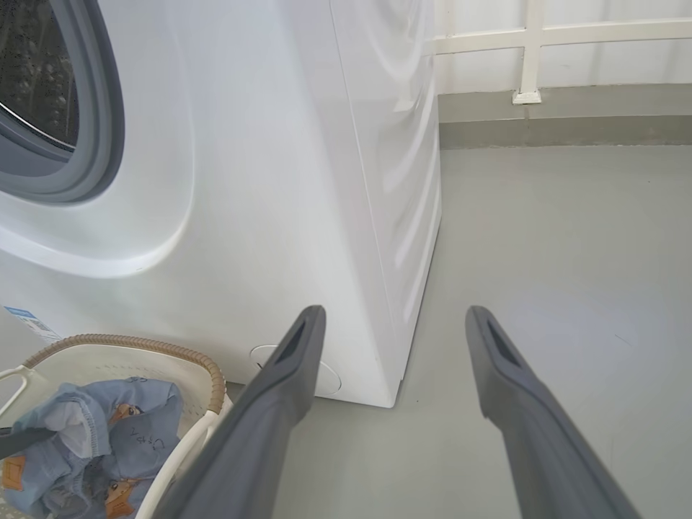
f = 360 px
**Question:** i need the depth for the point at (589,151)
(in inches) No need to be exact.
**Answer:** 28 in

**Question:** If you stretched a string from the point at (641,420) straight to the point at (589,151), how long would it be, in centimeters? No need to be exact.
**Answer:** 60 cm

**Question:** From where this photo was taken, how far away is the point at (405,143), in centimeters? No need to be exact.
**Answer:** 34 cm

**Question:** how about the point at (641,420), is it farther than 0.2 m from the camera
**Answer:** yes

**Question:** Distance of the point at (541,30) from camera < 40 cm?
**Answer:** no

